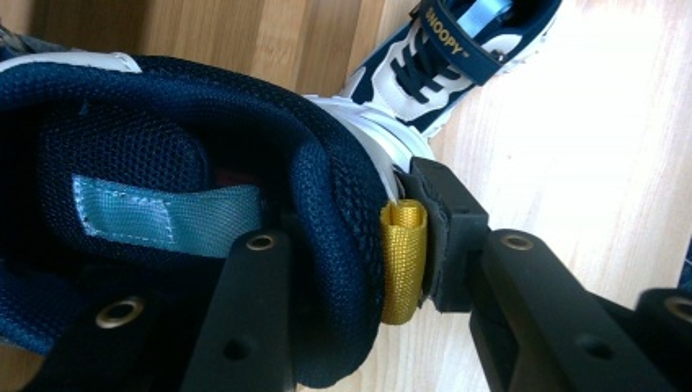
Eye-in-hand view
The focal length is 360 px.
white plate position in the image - white plate not visible
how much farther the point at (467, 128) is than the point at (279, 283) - 10.5 inches
